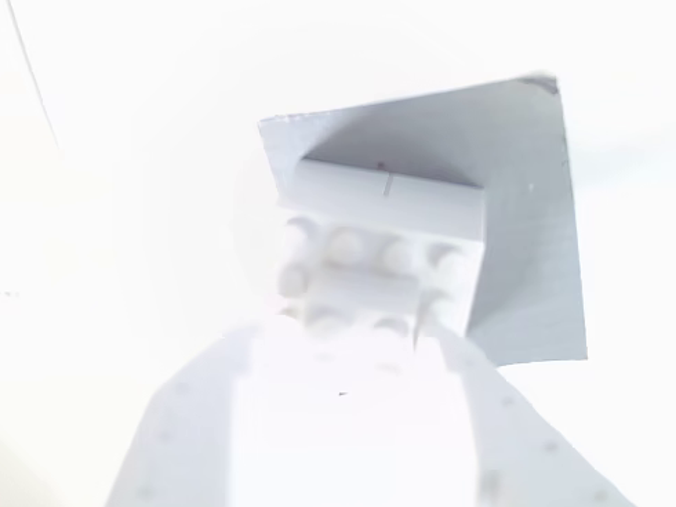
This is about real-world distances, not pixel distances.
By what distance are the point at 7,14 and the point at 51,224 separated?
0.151ft

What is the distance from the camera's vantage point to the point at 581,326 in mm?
138

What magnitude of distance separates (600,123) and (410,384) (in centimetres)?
5.3

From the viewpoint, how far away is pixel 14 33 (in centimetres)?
13.0

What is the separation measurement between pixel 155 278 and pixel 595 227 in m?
0.09

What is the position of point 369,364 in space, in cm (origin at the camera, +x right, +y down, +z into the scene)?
(0.5, 1.7, 11.4)

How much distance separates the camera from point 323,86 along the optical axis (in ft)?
0.41

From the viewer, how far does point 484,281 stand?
0.451ft

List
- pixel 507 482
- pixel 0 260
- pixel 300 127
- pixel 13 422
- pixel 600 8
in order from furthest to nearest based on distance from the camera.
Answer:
pixel 13 422 > pixel 0 260 > pixel 300 127 > pixel 600 8 > pixel 507 482

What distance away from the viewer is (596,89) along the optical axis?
0.12 metres

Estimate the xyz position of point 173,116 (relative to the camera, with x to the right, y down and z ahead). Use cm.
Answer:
(-3.0, -2.4, 13.3)

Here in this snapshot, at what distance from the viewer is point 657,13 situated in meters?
0.11

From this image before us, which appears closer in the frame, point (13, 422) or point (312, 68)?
point (312, 68)

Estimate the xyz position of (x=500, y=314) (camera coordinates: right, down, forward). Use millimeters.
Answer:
(30, 12, 140)

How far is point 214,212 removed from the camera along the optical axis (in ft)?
0.46

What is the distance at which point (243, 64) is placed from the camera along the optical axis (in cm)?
12.6

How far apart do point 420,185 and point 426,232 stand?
18mm

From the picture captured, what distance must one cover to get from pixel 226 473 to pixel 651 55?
0.09 metres

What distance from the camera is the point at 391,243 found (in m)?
0.11

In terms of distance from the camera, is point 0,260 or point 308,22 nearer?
point 308,22

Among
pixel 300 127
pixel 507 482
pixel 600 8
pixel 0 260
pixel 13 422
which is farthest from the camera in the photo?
pixel 13 422

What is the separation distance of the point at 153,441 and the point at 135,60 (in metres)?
0.07

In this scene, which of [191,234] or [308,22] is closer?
[308,22]
